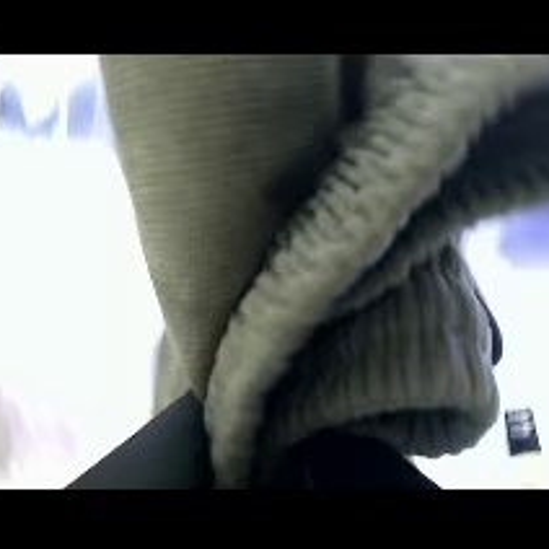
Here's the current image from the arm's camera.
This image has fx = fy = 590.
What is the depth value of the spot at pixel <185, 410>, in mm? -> 134 millimetres
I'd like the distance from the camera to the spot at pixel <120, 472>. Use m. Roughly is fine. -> 0.10 metres
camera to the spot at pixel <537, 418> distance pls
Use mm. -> 354 millimetres
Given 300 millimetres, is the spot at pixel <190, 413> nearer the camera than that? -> yes
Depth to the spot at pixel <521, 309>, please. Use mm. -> 363 millimetres
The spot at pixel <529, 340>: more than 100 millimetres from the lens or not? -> yes
